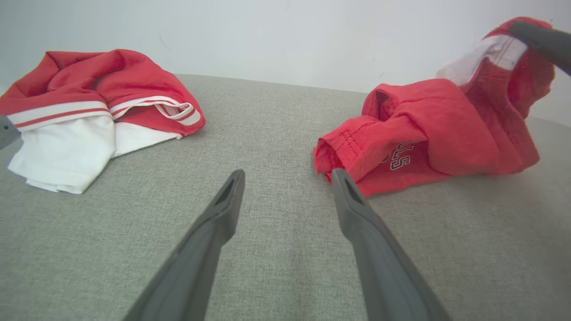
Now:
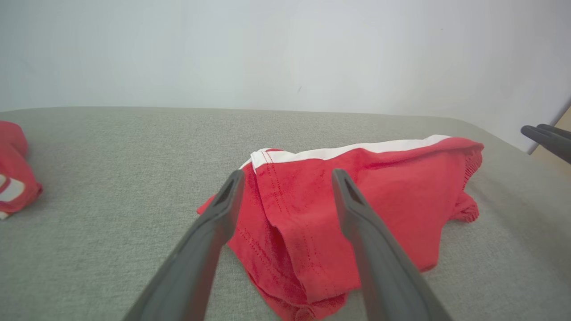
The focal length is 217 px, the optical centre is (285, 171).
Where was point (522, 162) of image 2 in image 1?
out of view
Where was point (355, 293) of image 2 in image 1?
[445, 234]
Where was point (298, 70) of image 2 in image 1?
[385, 56]
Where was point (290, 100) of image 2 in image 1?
[372, 85]
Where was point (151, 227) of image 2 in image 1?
[280, 159]
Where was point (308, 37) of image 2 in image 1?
[401, 23]
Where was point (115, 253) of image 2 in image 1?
[258, 170]
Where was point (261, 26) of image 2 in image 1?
[356, 11]
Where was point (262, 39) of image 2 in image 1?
[355, 25]
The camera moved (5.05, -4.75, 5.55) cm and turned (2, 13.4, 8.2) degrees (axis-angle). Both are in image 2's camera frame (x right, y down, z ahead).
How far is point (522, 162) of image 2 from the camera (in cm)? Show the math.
In image 1: out of view, so can't triangulate
Depth by eye ≈ 40.2 cm
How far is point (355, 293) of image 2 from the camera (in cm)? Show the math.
In image 1: (445, 234)
Lens distortion: small
With the camera's turn undone = (445, 234) rotated by (-2, -13.4, -8.2) degrees = (385, 216)
Shift in y = 216 - 293 = -77 px
Pixels from centre = 216 - 171 = 45 px
Depth = (focal length * move down - pixels from centre * move ahead) / shift = (217 * (-4.75) - 45 * 5.55) / (-77) = (-1030.75 - 249.75) / (-77) = -1280.5 / (-77) = 16.6 cm
